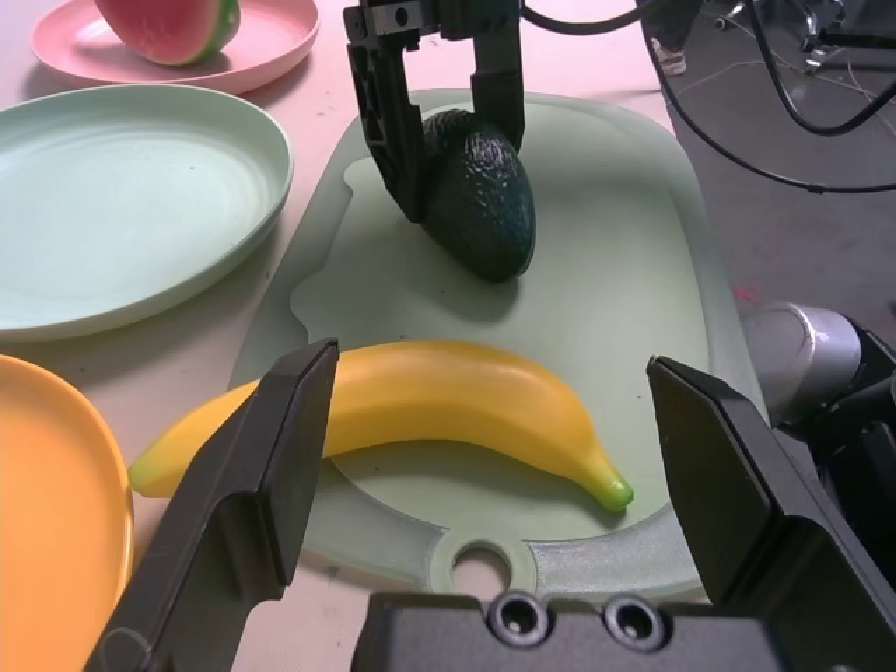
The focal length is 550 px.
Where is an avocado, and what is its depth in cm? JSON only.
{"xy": [478, 192], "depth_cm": 23.5}
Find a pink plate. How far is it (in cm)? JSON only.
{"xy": [73, 41], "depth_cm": 39.7}
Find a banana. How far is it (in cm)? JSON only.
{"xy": [406, 391], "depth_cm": 17.6}
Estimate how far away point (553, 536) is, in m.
0.174
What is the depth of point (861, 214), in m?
1.614
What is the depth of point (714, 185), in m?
1.738
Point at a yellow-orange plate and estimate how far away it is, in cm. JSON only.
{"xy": [66, 511], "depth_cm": 17.2}
